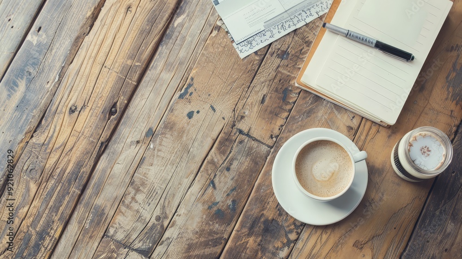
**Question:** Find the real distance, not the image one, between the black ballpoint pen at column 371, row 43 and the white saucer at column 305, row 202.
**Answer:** 0.258 metres

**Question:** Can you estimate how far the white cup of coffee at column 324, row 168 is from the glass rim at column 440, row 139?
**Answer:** 0.185 metres

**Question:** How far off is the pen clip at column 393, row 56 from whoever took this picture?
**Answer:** 0.611 metres

